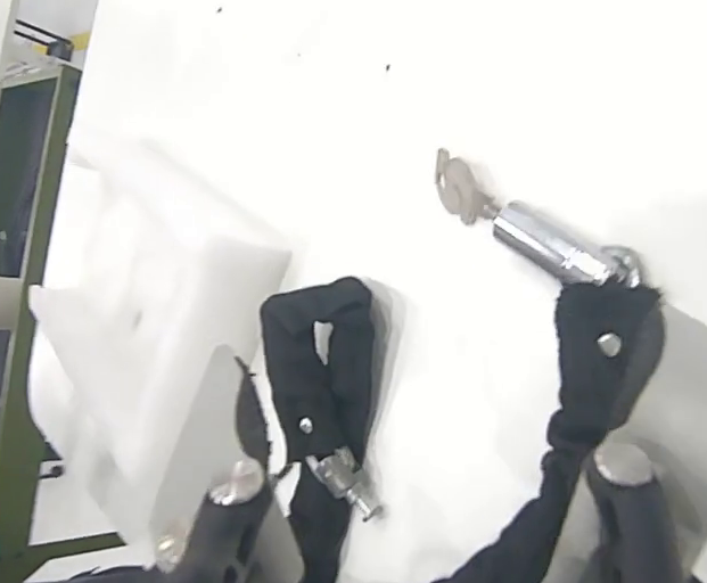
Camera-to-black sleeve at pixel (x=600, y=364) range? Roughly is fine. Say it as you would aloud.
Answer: one hundred seventy millimetres
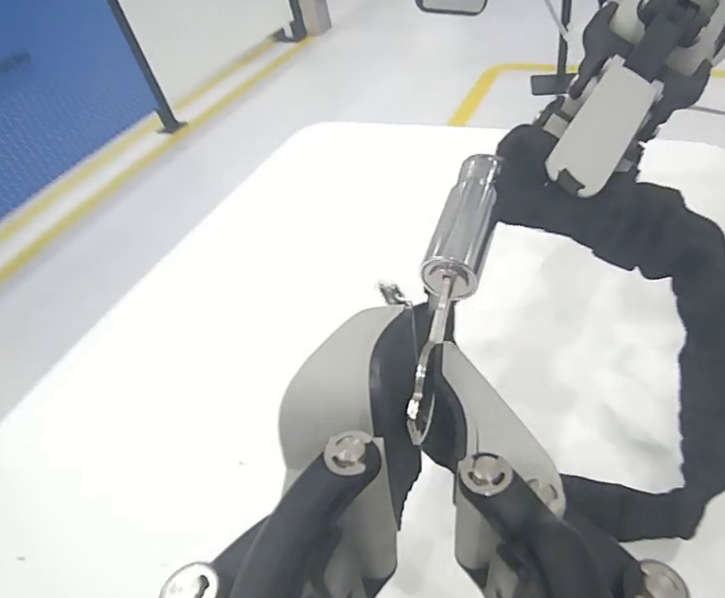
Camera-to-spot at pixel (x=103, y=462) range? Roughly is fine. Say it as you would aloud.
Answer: three hundred sixty-four millimetres
